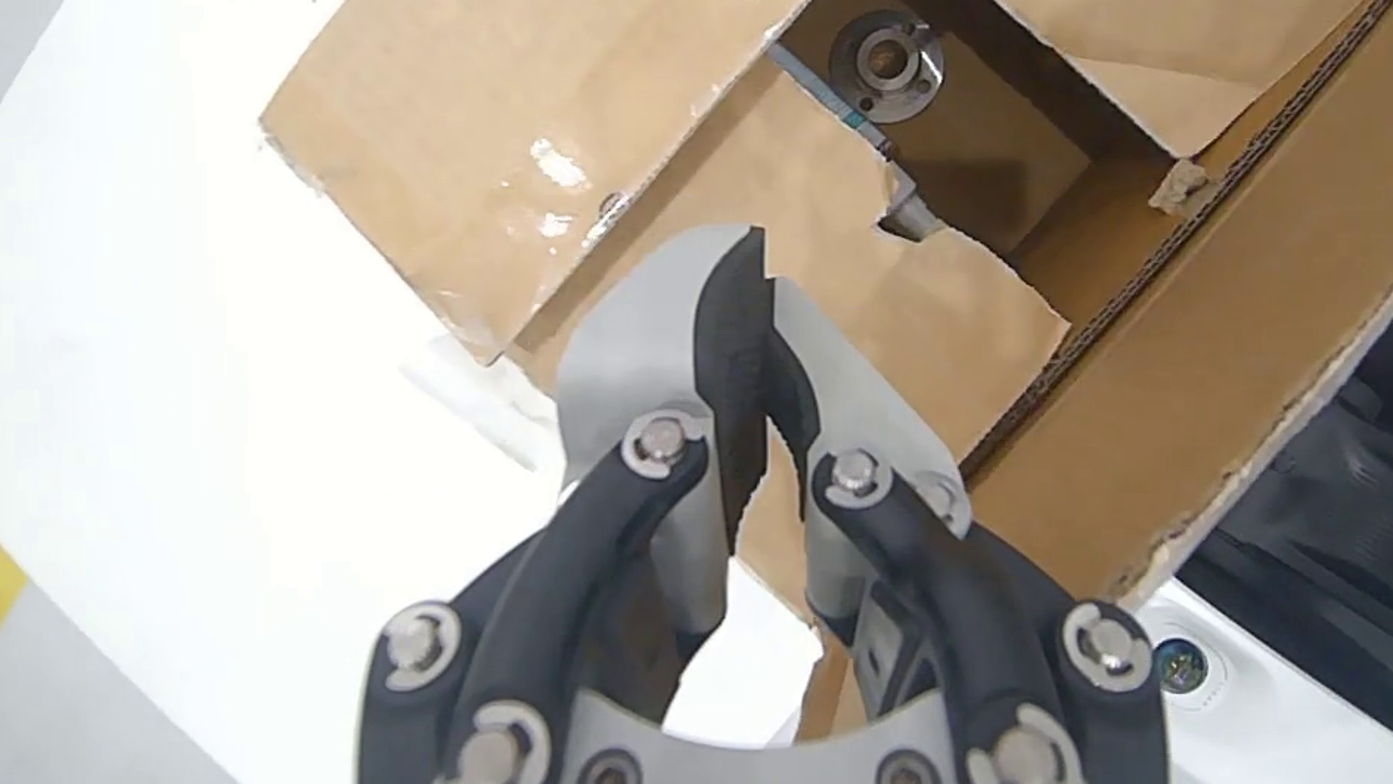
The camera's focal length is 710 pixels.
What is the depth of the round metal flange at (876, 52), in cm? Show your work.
Actual size ≈ 5.7 cm
Endpoints: (847, 23), (927, 104)
Size in pixels = √((927 − 847)² + (104 − 23)²) = 114 px
Depth = focal length × actual size / size in pixels = 710 × 5.7 / 114 = 35.5 cm
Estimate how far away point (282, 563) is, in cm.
39.0
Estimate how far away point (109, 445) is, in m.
0.40
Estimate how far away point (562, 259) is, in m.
0.19
